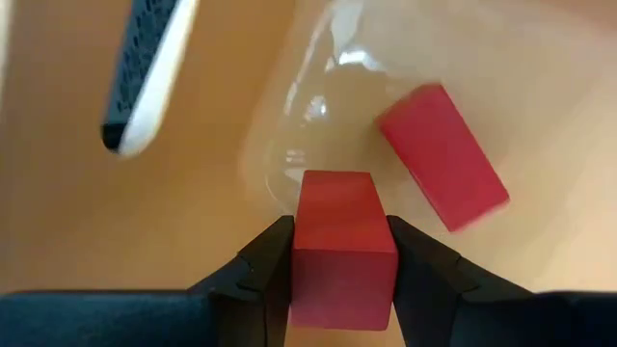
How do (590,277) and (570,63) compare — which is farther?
(590,277)

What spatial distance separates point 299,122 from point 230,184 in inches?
1.84

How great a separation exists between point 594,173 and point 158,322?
0.200 m

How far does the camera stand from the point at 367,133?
0.161 meters

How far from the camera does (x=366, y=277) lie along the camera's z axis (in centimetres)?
8.5

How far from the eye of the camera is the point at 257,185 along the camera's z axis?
169 millimetres

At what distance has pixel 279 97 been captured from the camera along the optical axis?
0.158 metres

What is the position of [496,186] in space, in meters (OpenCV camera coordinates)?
(0.079, 0.005, 0.132)

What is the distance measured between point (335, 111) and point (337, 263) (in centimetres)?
9.4

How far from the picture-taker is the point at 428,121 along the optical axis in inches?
5.04

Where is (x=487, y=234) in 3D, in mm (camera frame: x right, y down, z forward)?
(96, 32, 170)

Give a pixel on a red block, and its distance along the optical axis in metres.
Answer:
(343,253), 0.083 metres

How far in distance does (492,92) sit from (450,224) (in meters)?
0.068

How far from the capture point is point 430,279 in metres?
0.069

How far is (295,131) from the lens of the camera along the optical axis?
16.3cm

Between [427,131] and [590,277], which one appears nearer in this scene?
[427,131]

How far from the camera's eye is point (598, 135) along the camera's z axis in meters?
0.150
